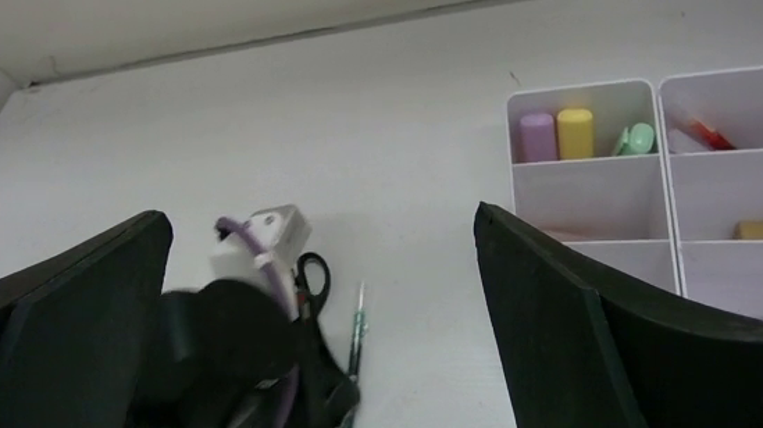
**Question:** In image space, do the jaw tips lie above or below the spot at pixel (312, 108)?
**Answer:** The jaw tips appear below the spot at pixel (312, 108) in the camera image.

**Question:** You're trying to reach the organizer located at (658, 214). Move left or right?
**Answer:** Right!

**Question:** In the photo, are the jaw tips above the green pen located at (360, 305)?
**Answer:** Yes.

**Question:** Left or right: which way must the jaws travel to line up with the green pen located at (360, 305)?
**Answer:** Hmm, right.

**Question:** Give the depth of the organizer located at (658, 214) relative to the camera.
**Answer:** Around 365 mm.

